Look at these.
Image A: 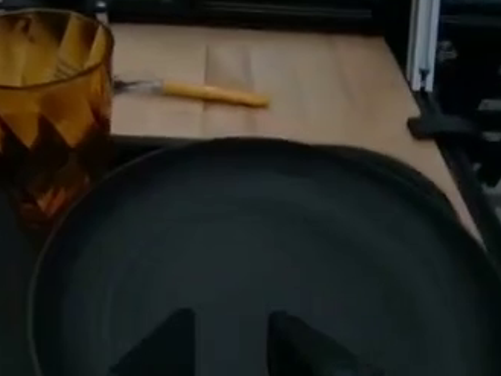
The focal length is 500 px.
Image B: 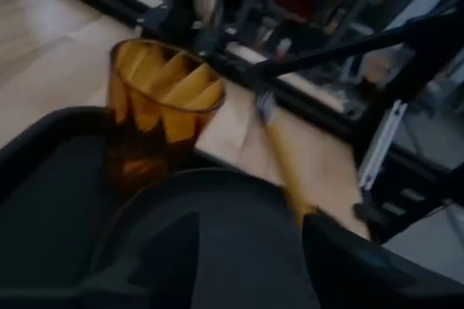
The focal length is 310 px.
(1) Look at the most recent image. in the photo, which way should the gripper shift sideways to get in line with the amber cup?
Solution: left
